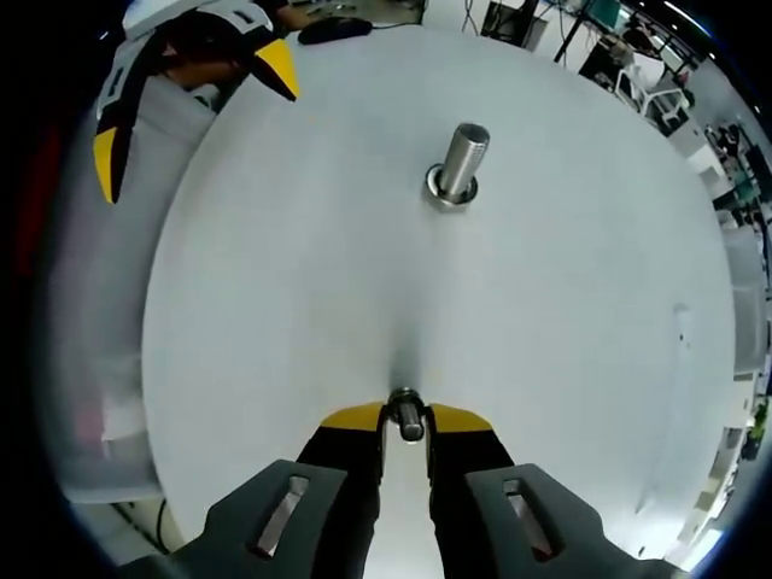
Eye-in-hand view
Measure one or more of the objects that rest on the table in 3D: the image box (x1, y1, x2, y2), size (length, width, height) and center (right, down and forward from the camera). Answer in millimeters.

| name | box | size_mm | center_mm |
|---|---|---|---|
| large silver metal bolt | [427, 123, 490, 206] | [32, 23, 66] | [41, -69, 138] |

